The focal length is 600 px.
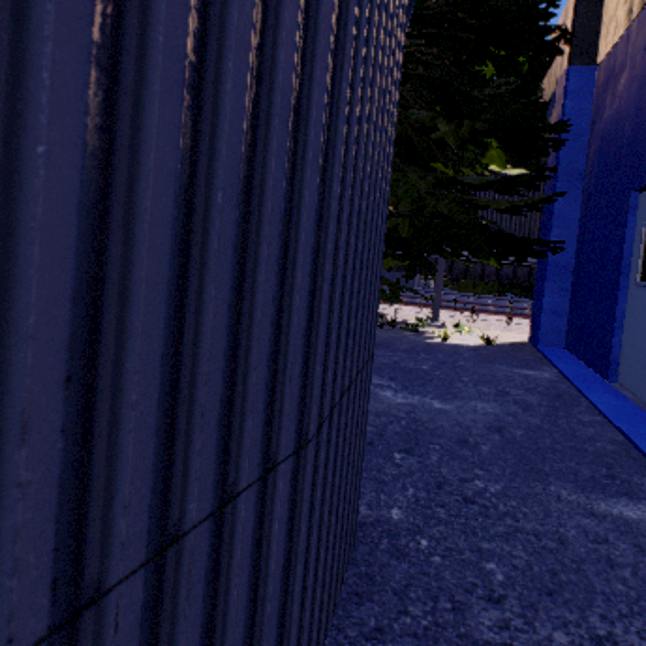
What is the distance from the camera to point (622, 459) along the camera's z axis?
4.87m

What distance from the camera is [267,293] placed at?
47.0 inches

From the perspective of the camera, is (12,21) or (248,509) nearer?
(12,21)

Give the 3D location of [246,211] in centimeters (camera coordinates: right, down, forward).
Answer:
(-14, -20, 106)

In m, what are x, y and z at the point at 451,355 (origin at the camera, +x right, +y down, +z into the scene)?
(1.97, 0.47, 9.21)

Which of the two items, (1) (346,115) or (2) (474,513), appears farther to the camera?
(2) (474,513)

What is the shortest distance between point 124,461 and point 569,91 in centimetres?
1143

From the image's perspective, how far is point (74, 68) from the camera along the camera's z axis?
65 cm

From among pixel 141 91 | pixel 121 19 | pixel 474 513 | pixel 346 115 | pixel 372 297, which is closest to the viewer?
pixel 121 19

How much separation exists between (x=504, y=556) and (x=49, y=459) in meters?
2.88

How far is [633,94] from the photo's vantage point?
7832 mm

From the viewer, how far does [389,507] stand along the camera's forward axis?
356 centimetres

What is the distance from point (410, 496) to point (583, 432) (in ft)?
8.44

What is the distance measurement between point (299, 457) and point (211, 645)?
17.6 inches

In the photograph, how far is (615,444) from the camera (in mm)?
5279

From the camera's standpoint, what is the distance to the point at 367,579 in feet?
9.15

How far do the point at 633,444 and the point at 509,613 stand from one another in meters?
3.22

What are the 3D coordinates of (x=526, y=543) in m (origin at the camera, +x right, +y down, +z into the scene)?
(1.09, 1.16, 3.27)

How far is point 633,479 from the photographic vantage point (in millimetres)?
4412

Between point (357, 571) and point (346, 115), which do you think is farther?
point (357, 571)

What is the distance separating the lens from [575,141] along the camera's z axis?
10.4 metres

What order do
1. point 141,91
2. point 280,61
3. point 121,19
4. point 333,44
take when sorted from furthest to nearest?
point 333,44, point 280,61, point 141,91, point 121,19

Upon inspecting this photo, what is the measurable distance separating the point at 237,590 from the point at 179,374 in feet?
1.83
